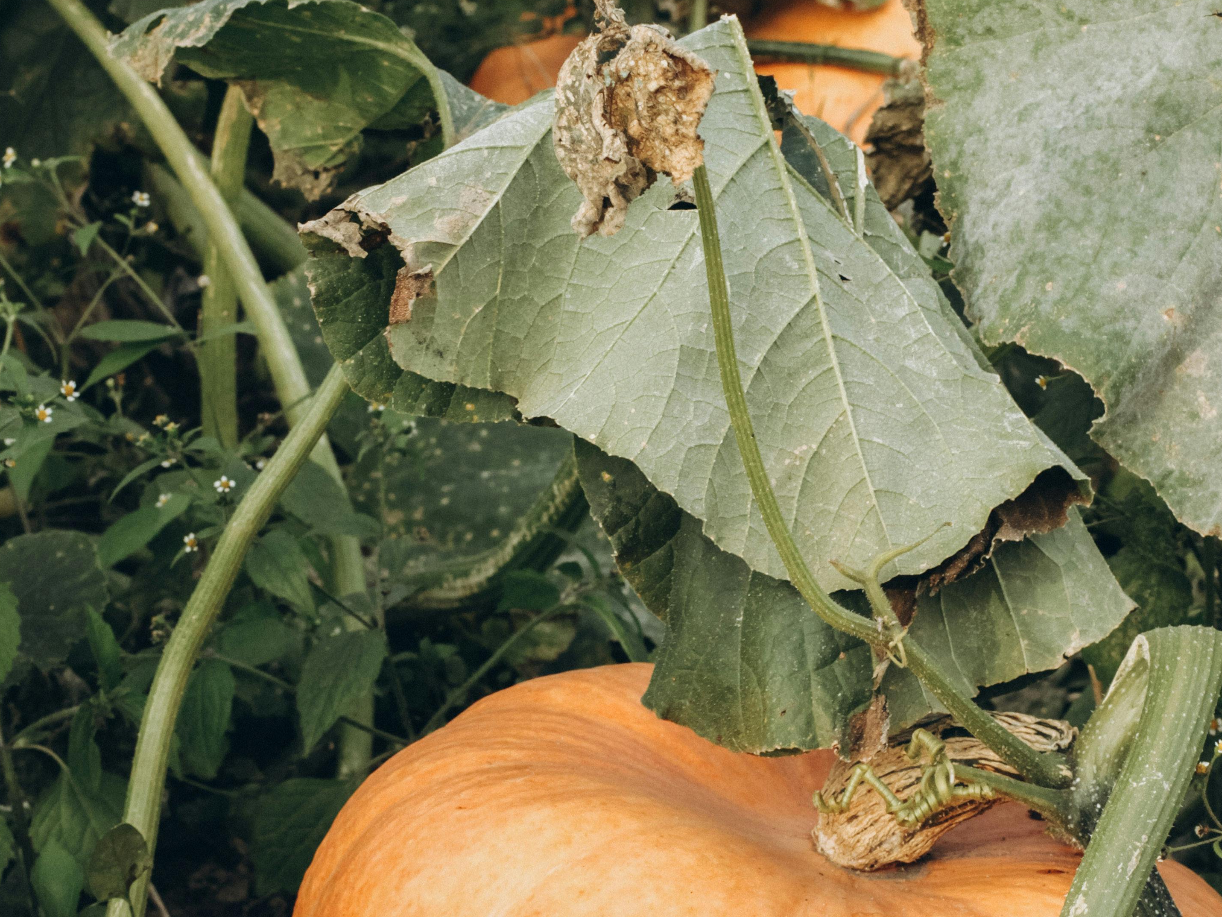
Can u tell how long the leaf with holes at (x=653, y=352) is
Reply in plain English.
It measures roughly 272 millimeters.
Using depth, how far is the leaf with holes at (x=653, y=352) from the thick green vine stem at (x=152, y=768)? Reply in plain English.
Somewhere around 265 millimeters.
What's the distance from my viewpoint to the thick green vine stem at (x=152, y=768)? Reply in plain English.
About 1102 millimeters from the camera.
